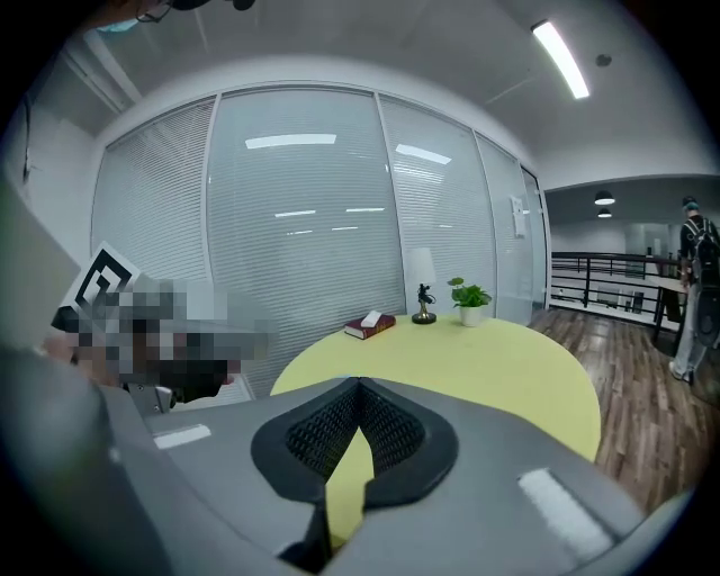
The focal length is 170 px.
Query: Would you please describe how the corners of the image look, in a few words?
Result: Dark, with heavy vignetting.
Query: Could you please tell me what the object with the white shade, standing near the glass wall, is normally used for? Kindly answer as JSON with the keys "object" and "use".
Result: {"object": "table lamp", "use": "giving light"}
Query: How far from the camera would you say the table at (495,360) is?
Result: About 0.43 metres.
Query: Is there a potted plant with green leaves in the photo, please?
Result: Yes, there is.
